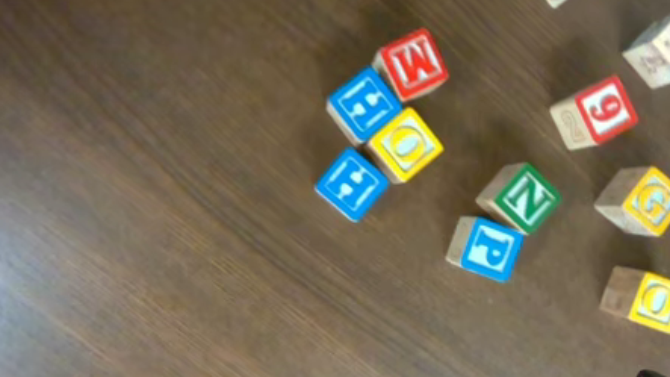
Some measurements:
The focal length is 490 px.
Prompt: How wide does the hand have to open to take the blue block located at (351,185)? Round it.
Response: 3 centimetres

Prompt: i need the depth for the blue block located at (351,185)
Round it.
Response: 27 centimetres.

